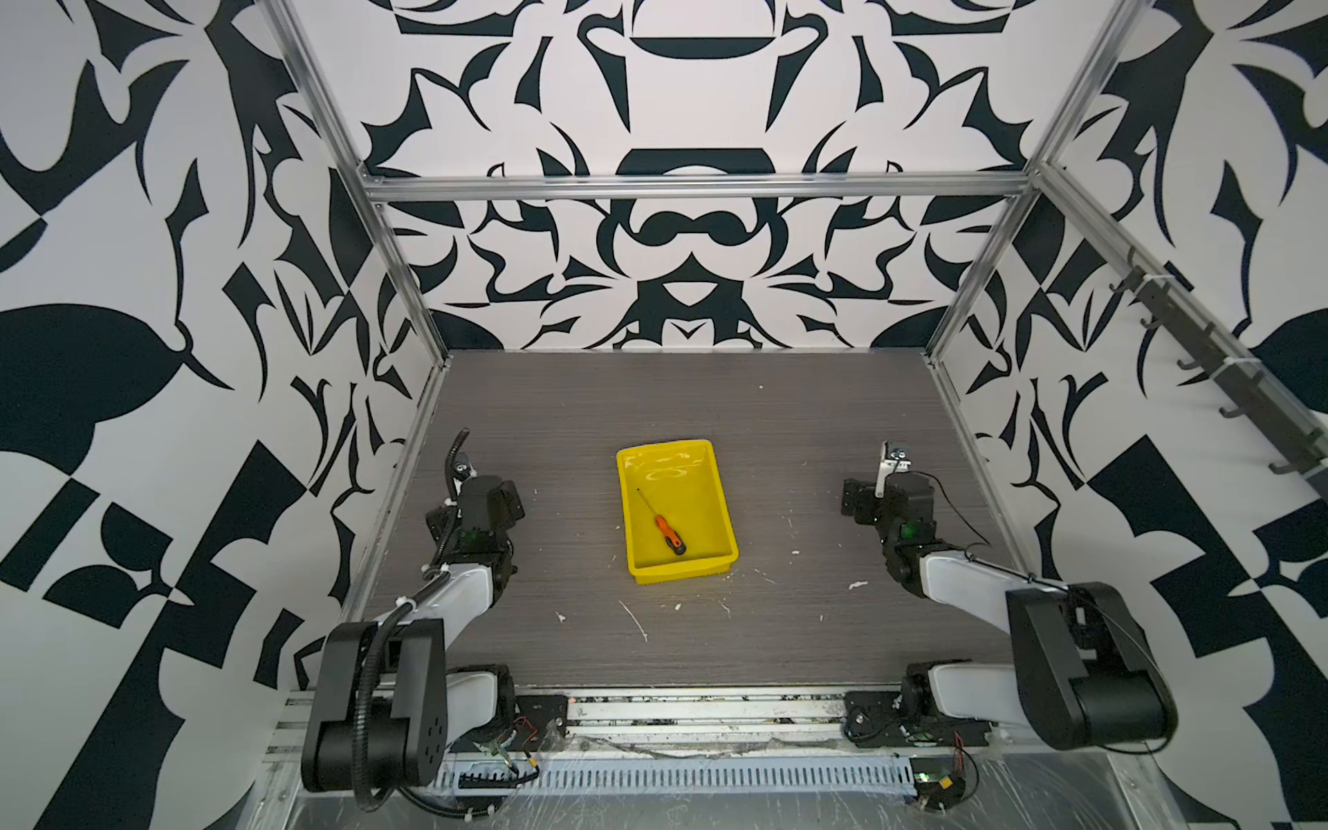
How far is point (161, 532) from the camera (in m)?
0.584
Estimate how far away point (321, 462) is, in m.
0.871
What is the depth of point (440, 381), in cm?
123.5
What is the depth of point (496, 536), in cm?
70.3
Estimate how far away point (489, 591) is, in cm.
63.2
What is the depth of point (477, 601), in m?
0.632
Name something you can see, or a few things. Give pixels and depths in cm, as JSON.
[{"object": "orange black screwdriver", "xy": [672, 541], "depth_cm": 91.0}, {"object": "yellow plastic bin", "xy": [679, 523], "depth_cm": 94.6}]
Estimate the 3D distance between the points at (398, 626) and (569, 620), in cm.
41.7
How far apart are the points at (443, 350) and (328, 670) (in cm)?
93.7
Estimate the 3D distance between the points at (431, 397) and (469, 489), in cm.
59.5
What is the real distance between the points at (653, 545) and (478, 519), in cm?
33.8
